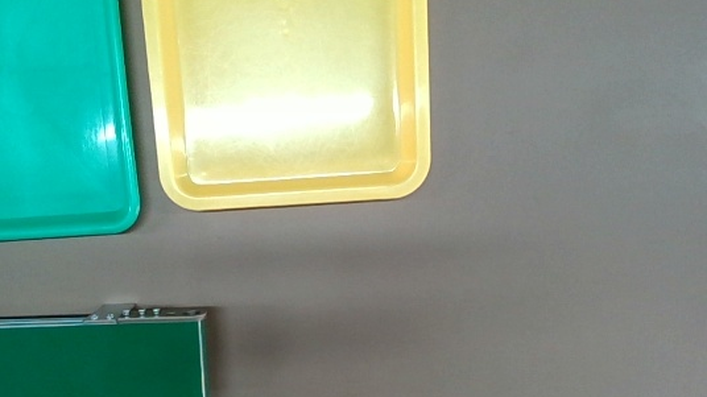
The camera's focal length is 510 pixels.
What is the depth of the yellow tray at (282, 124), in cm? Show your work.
Actual span: about 26.5 cm
Edges: (150, 75), (428, 68)
Span in the image = sqrt((428 - 150)^2 + (75 - 68)^2) = 278 px
Distance from the camera = focal length * actual span / span in the image = 510 * 26.5 / 278 = 48.6 cm
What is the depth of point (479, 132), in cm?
51.8
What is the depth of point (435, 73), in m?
0.509
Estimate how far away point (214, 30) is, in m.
0.501
